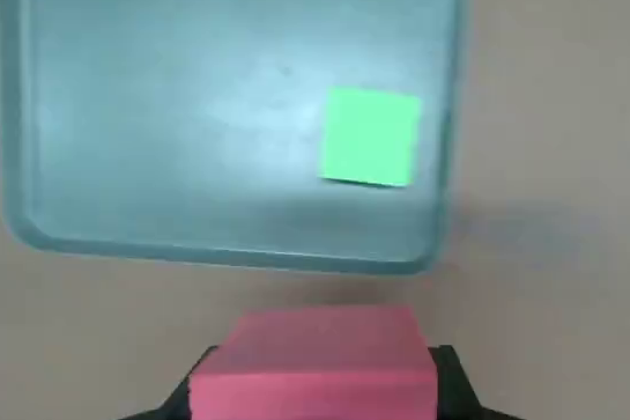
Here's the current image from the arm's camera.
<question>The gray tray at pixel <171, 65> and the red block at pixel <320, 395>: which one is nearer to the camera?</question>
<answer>The red block.</answer>
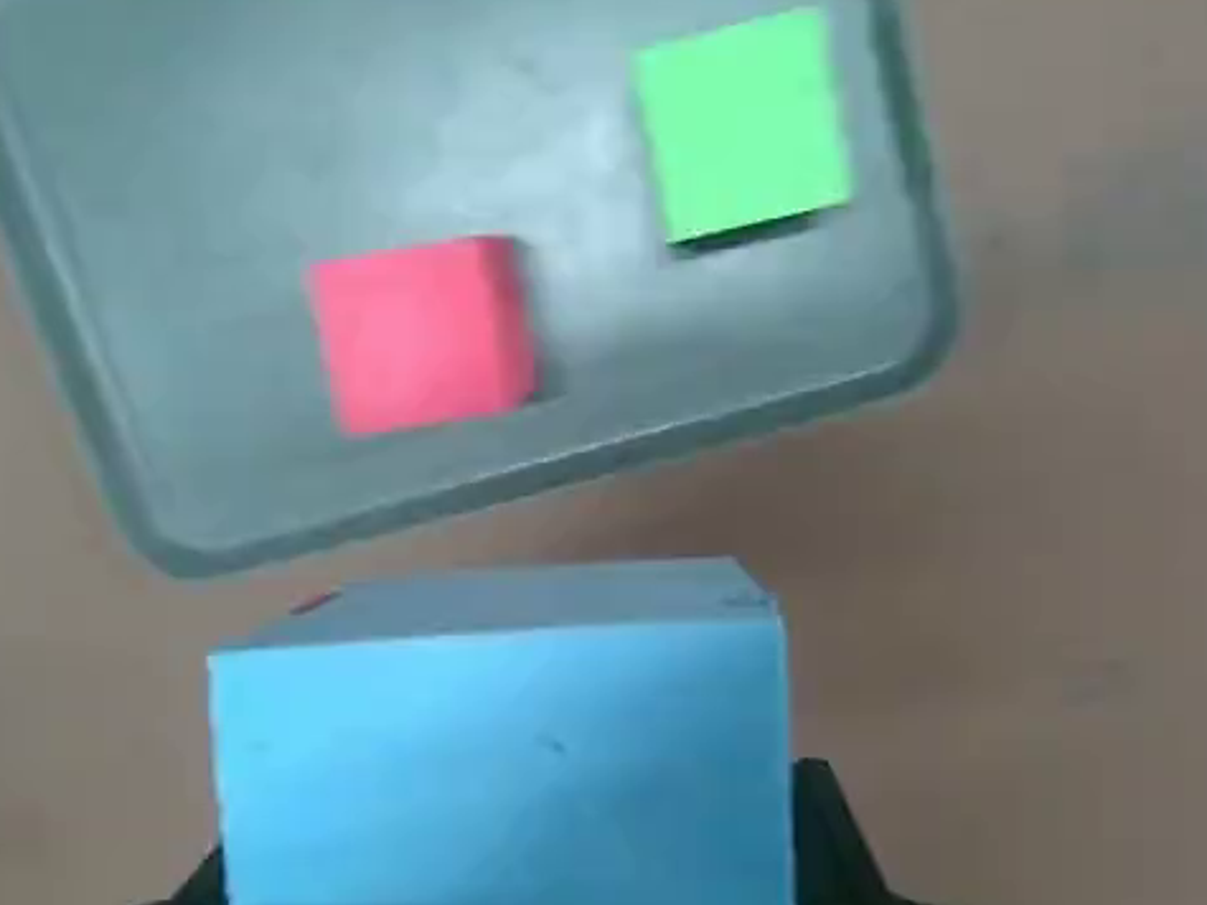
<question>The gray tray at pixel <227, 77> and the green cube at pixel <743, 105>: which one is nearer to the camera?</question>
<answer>The green cube.</answer>
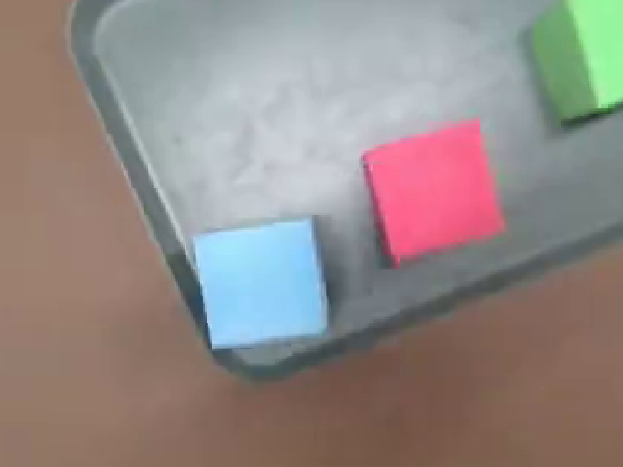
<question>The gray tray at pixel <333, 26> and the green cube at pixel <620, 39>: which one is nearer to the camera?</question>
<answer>The green cube.</answer>
